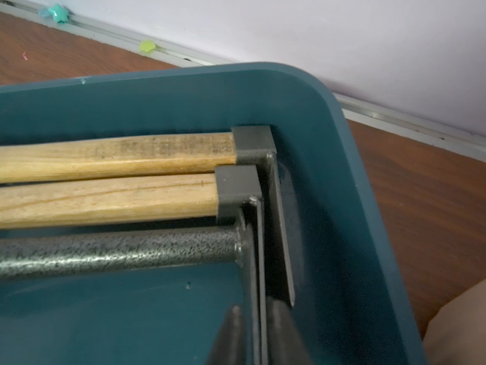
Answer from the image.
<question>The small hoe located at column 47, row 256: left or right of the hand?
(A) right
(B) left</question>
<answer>(B)</answer>
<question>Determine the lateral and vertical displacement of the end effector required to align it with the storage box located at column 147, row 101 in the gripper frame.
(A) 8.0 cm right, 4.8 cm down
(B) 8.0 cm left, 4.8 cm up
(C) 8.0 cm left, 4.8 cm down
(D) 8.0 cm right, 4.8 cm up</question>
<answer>(B)</answer>
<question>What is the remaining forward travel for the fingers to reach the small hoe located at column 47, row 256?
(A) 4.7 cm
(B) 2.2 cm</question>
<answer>(A)</answer>
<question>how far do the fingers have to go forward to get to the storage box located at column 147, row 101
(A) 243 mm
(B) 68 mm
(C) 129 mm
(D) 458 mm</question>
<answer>(C)</answer>
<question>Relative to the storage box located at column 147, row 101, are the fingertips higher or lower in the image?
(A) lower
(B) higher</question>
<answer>(A)</answer>
